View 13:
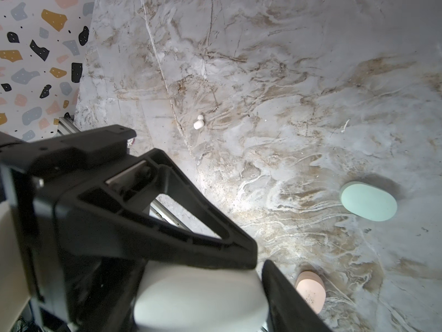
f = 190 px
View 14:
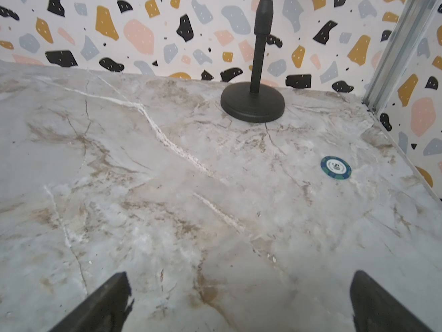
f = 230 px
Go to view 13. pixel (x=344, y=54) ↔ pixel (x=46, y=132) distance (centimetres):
78.7
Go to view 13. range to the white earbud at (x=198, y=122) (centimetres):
36.3
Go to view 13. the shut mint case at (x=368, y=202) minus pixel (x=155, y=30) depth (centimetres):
-11.5
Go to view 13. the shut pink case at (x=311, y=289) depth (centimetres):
30.7
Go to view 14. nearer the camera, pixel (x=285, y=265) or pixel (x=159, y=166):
pixel (x=285, y=265)
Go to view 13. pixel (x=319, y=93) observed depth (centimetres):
29.1
